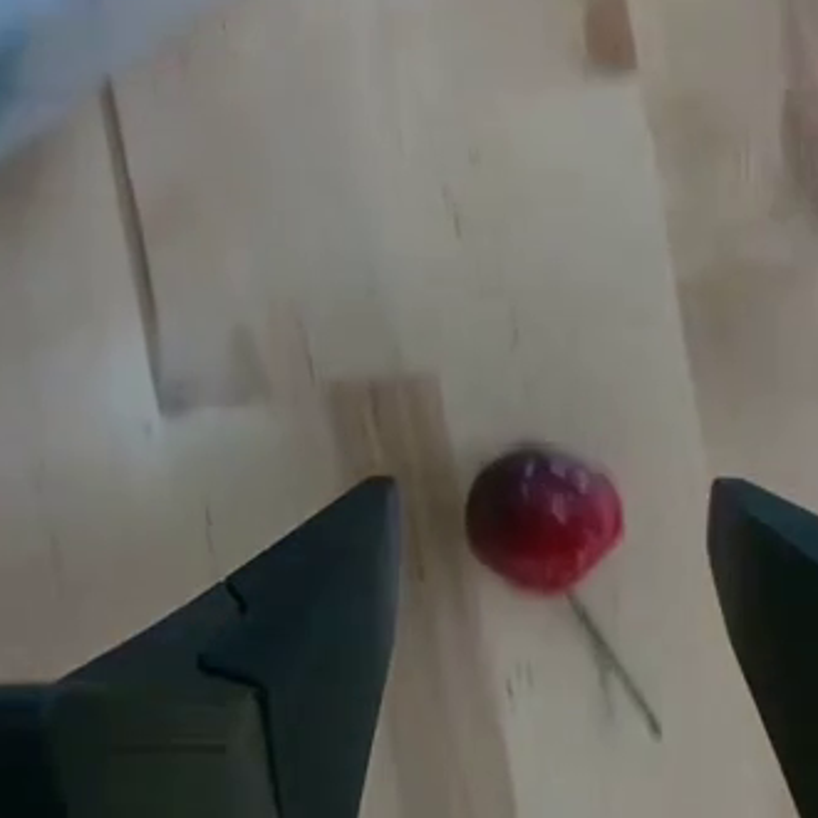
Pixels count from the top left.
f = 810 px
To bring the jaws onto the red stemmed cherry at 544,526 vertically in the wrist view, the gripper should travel 1.2 cm down.
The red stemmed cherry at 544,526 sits 12.9 cm from the camera.
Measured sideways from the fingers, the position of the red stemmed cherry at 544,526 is 0.4 cm to the left.
